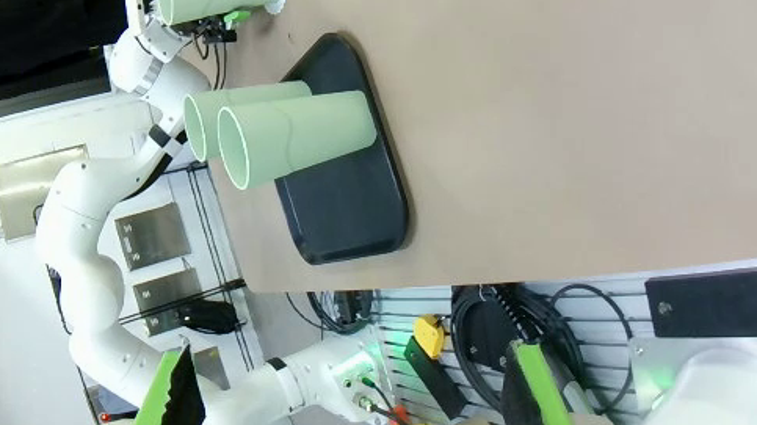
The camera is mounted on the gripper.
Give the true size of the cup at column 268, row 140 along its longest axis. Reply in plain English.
Probably 0.167 metres.

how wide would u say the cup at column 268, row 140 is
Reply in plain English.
I'd put it at 0.073 metres.

